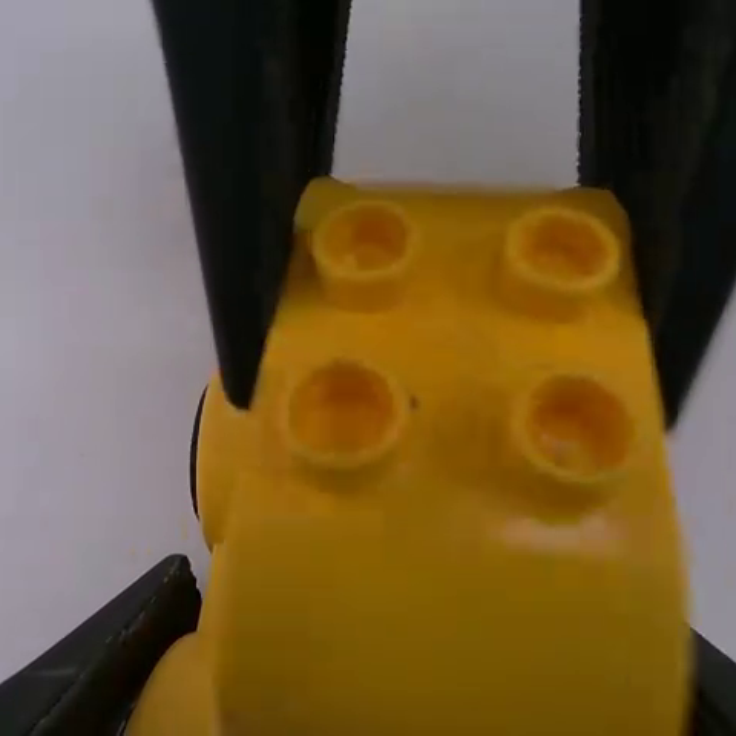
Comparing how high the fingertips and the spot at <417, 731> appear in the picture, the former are higher.
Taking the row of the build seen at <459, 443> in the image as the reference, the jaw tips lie below it.
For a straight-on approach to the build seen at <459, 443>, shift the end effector 0.6 centimetres right and 4.7 centimetres up.
